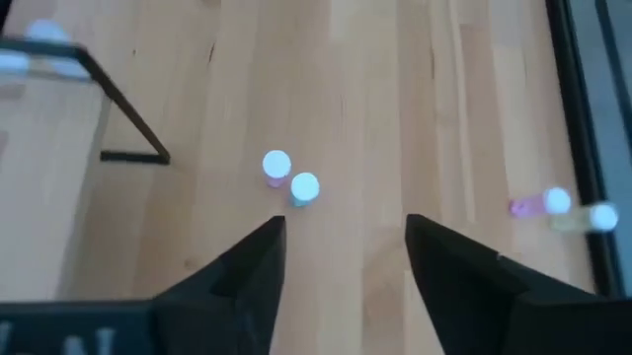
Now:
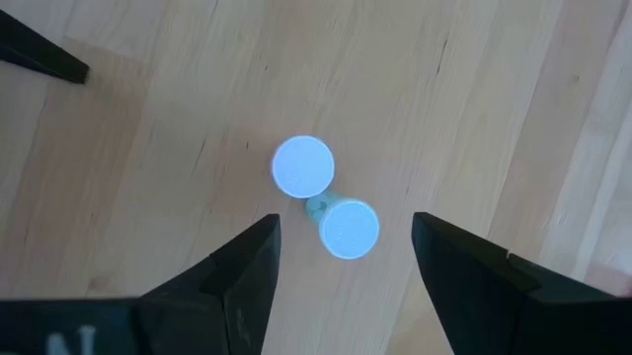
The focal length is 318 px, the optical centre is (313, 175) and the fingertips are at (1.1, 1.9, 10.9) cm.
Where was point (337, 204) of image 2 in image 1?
[294, 178]
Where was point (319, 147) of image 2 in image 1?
[282, 154]
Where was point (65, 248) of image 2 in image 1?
[170, 246]
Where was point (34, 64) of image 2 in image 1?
[148, 159]
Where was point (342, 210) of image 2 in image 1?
[297, 178]
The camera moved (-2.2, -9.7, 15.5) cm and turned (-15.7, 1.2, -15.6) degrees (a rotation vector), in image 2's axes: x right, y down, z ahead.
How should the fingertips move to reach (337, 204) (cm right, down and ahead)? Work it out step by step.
Same point in image 1: (294, 178)
Lens distortion: small
Without the rotation = (294, 178) rotated by (15.7, -1.2, 15.6) degrees = (299, 83)
Shift in y = 83 - 204 = -121 px
Pixels from centre = 83 - 175 = -92 px
Depth = (focal length × move down - pixels from centre × move ahead) / shift = (318 × (-9.7) - (-92) × 15.5) / (-121) = (-3084.6 - (-1426)) / (-121) = -1658.6 / (-121) = 13.7 cm
Right of the camera = (x - centre x) × depth / focal length = (337 - 313) × 13.7 / 318 = 1.0 cm
Down from the camera = (y - centre y) × depth / focal length = (204 - 175) × 13.7 / 318 = 1.2 cm
From the fingertips = (right, down, depth) - fingertips = (1.0, 1.2, 13.7) - (1.1, 1.9, 10.9) = (-0.1, -0.7, 2.8) cm
Would the fingertips close on that exact spot? no
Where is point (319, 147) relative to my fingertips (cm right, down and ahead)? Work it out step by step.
Same point in image 1: (282, 154)
Lens distortion: small
Without the rotation = (282, 154) rotated by (15.7, -1.2, 15.6) degrees = (293, 54)
Shift in y = 54 - 147 = -93 px
Pixels from centre = 54 - 175 = -121 px
Depth = (focal length × move down - pixels from centre × move ahead) / shift = (318 × (-9.7) - (-121) × 15.5) / (-93) = (-3084.6 - (-1875.5)) / (-93) = -1209.1 / (-93) = 13.0 cm
Right of the camera = (x - centre x) × depth / focal length = (319 - 313) × 13.0 / 318 = 0.2 cm
Down from the camera = (y - centre y) × depth / focal length = (147 - 175) × 13.0 / 318 = -1.1 cm
From the fingertips = (right, down, depth) - fingertips = (0.2, -1.1, 13.0) - (1.1, 1.9, 10.9) = (-0.9, -3.0, 2.1) cm
Would the fingertips close on that exact spot? no
